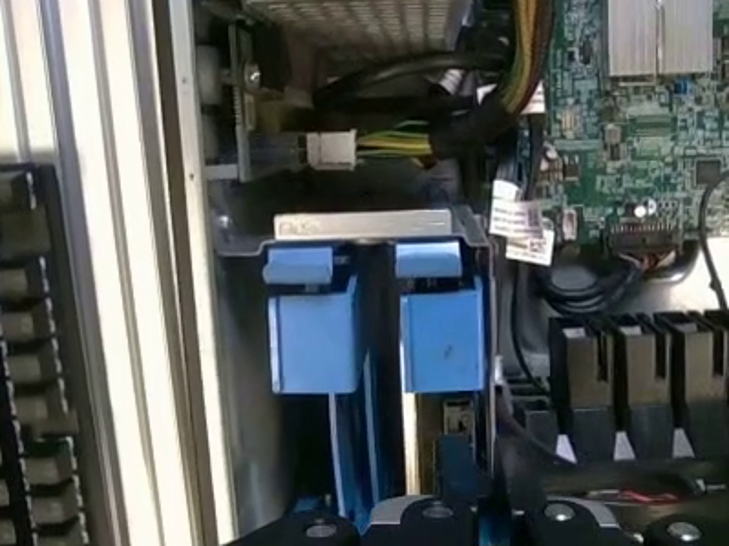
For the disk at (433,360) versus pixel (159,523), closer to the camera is the disk at (433,360).
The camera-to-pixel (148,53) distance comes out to 338 millimetres.
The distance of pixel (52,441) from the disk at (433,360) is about 236 millimetres.
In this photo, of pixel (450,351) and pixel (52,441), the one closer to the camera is pixel (450,351).
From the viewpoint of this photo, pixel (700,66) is 286 millimetres away.
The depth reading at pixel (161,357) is 367 millimetres.
